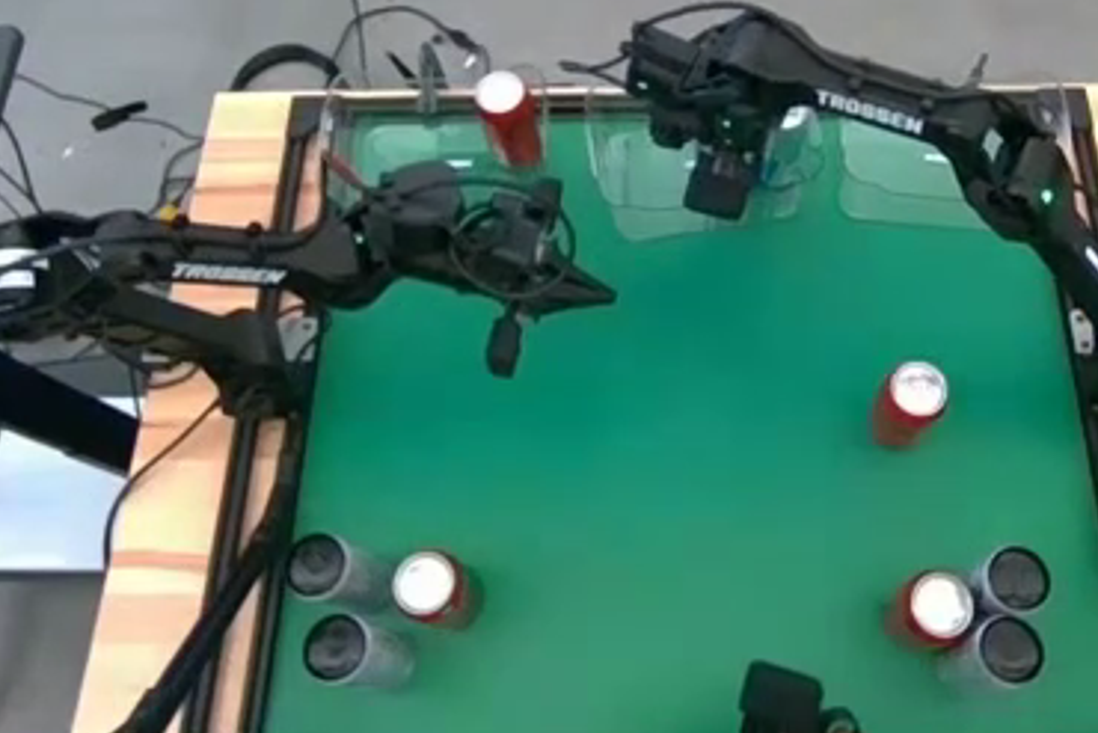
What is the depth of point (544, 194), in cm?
89.0
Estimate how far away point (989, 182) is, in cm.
75.7
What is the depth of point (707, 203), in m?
0.95
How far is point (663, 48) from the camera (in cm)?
84.5
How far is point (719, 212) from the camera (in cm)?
95.1
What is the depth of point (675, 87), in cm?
85.7
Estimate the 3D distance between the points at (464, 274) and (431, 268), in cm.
3.1
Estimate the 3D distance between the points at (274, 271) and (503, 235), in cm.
18.9
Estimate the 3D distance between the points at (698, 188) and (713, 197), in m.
0.02
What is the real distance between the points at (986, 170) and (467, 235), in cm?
45.4
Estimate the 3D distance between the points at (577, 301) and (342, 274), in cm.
20.7
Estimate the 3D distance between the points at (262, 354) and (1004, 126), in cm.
70.8
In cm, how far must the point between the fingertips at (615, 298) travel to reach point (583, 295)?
3.3
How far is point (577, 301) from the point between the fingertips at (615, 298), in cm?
3.7
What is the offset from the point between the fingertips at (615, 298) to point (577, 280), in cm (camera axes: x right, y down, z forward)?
-3.6, -1.7, -0.7
